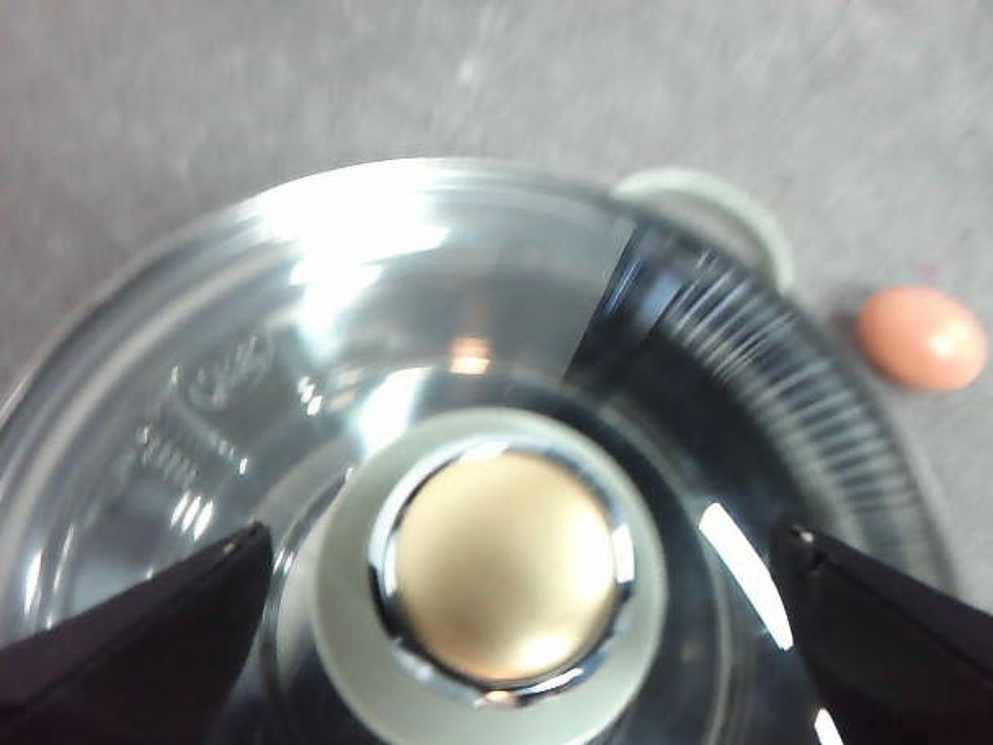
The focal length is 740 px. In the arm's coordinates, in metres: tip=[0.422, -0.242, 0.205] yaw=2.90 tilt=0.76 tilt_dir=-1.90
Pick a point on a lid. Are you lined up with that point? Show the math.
Lid: pixel (234, 410)
Where the gripper would land if lowered straight down: (521, 542)
Error right in the image ≈ -0.079 m
Error up in the image ≈ 0.055 m
Image right, in the arm's axes = (cos(yaw), sin(yaw)) = (cos(2.90), sin(2.90)) = (-0.971, 0.239)
Image up, in the arm's axes = (-sin(yaw), cos(yaw)) = (-0.239, -0.971)
Move = error right × image right + error up × image up = -0.079 × (-0.971, 0.239) + 0.055 × (-0.239, -0.971) = (0.064, -0.072) m
Target = tip + move = (0.422, -0.242) + (0.064, -0.072) = (0.486, -0.314) m
Length of the move = √(0.064² + (-0.072)²) = 0.096 m
Lined up (within 0.02 m)? 0.096 ≥ 0.02, so no
